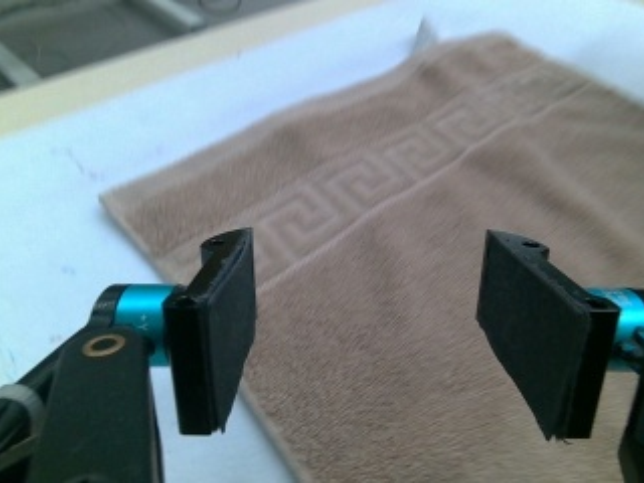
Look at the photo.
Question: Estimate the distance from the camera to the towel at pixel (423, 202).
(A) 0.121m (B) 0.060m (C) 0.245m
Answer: C

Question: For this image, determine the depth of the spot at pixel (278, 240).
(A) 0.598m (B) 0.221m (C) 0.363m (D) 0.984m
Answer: B

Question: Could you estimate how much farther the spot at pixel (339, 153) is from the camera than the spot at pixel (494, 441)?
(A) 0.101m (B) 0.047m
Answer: A

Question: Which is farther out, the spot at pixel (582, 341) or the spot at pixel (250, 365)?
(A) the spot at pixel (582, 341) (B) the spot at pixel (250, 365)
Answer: B

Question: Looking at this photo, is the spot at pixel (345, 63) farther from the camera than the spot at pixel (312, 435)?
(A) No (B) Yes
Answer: B

